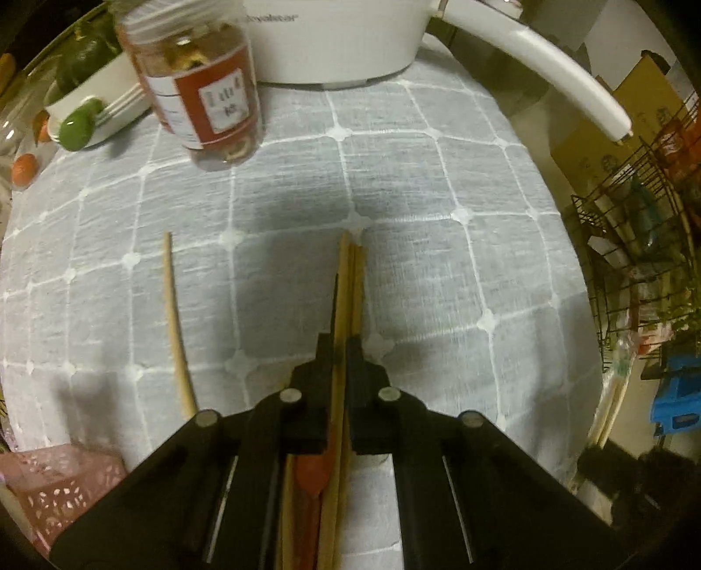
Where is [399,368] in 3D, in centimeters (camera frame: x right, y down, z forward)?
(3.2, 4.9, 13.4)

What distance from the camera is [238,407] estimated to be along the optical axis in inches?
4.78

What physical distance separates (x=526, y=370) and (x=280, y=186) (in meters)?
0.20

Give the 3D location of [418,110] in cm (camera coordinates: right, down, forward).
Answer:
(6.5, -13.4, 18.2)

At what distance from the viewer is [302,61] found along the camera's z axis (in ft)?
0.47

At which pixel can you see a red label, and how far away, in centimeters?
(197, 83), 8.8 centimeters

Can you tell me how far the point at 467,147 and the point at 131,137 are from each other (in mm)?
281

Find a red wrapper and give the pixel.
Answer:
(312, 475)

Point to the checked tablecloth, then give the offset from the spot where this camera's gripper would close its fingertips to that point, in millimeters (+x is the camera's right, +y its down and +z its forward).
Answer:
(438, 262), offset (59, -42, 20)

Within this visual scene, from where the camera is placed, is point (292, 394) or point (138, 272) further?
point (138, 272)

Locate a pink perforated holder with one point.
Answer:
(61, 490)

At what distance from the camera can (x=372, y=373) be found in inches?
3.61

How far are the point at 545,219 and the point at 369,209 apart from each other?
0.15 metres

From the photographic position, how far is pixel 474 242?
156mm

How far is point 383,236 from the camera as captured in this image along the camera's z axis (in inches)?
5.98

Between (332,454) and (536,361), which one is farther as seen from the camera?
(536,361)

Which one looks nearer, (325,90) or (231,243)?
(231,243)

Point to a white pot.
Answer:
[332, 39]

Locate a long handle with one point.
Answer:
(547,65)

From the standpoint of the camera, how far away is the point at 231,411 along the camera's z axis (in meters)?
0.12

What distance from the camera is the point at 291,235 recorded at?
0.15m

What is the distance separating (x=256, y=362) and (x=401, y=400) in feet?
0.27

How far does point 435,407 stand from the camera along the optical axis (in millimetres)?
129
